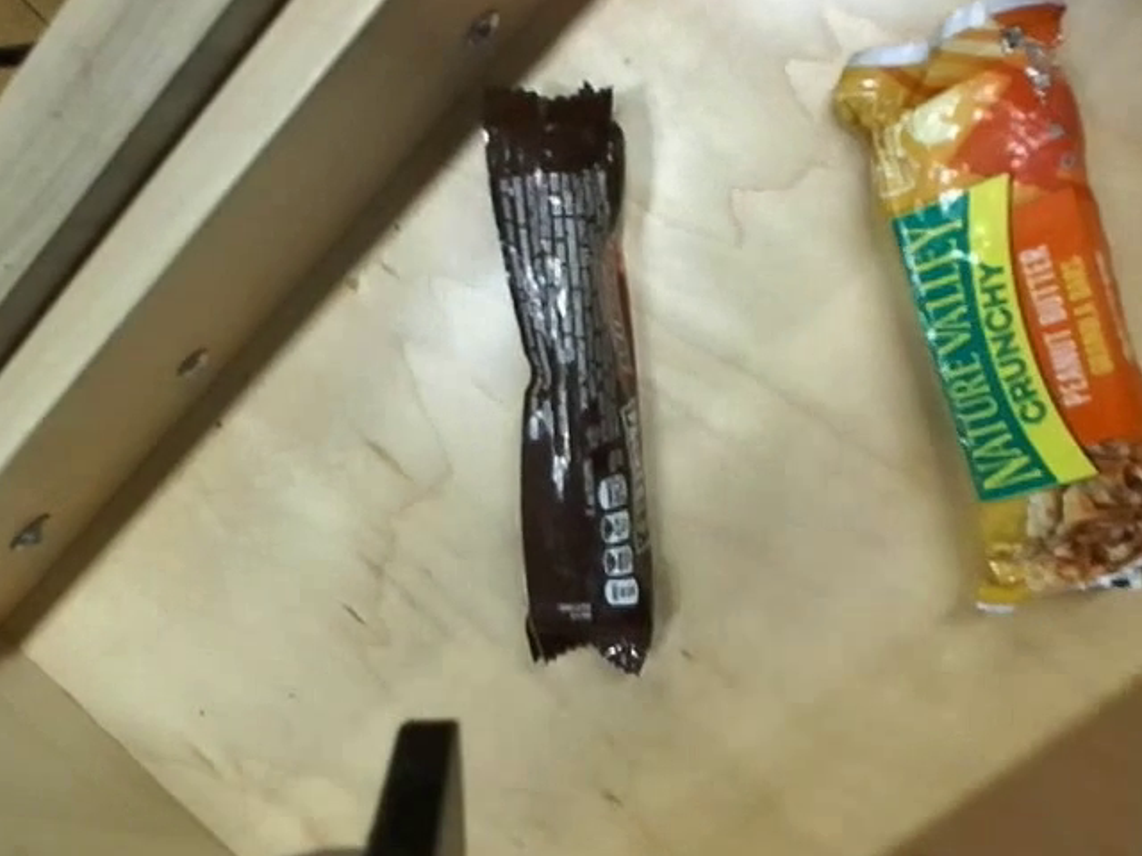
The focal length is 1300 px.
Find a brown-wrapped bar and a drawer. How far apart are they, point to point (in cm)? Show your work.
Brown-wrapped bar: at (584, 382), depth ≈ 28.8 cm
Drawer: at (325, 543), depth ≈ 35.0 cm
Offset in the image plane ≈ 7.6 cm
Depth offset = 35.0 - 28.8 = 6.2 cm
Straight-line distance = √(offset in the image plane² + depth offset²) = √(7.6² + 6.2²) = 9.8 cm
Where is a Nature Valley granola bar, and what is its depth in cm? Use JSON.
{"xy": [1030, 329], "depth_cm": 27.2}
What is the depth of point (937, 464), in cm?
31.0
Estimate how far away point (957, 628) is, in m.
0.324
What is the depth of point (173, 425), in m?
0.347
